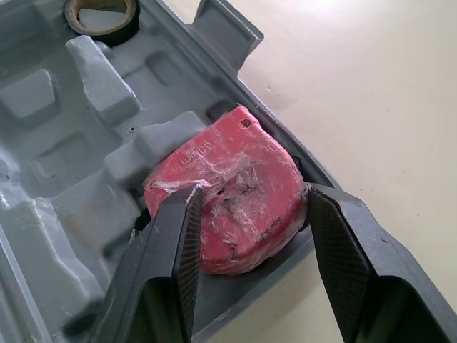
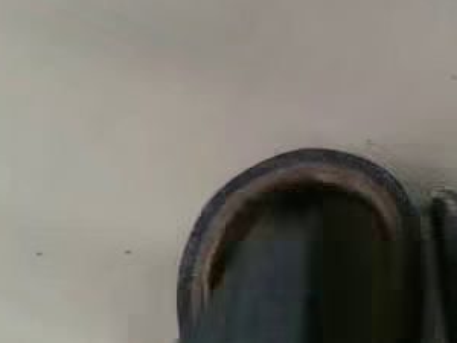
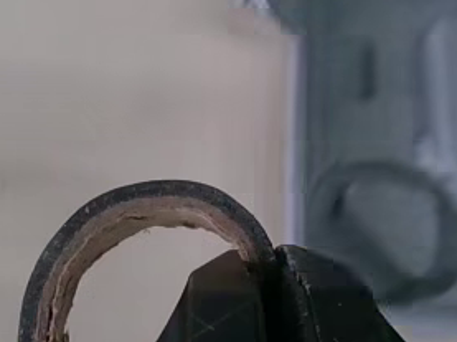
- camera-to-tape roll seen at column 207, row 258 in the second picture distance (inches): 4
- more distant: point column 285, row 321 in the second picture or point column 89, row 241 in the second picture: point column 89, row 241 in the second picture
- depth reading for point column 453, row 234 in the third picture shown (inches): 7
